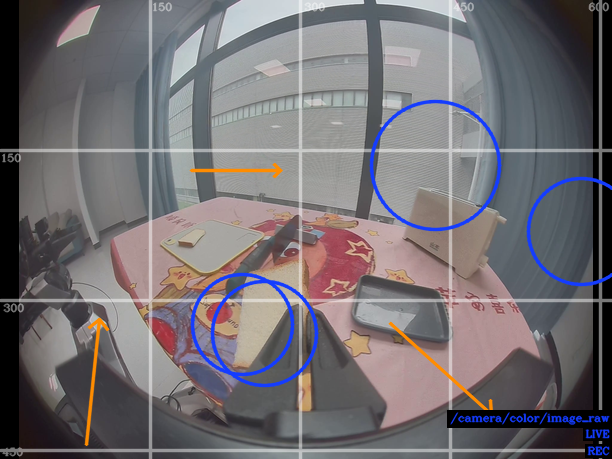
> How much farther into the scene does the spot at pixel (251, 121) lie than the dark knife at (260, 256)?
Around 79 centimeters.
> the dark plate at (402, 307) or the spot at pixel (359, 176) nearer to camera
The dark plate at (402, 307).
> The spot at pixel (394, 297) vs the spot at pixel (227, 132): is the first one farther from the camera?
No.
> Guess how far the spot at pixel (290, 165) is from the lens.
Around 105 centimeters.
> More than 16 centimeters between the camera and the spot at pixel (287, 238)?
Yes.
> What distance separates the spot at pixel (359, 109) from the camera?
Around 73 centimeters.
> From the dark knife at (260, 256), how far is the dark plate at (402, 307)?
Around 24 centimeters.
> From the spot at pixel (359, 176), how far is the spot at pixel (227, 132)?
Around 118 centimeters.
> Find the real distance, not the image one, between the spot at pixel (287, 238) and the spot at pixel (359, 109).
Around 88 centimeters.
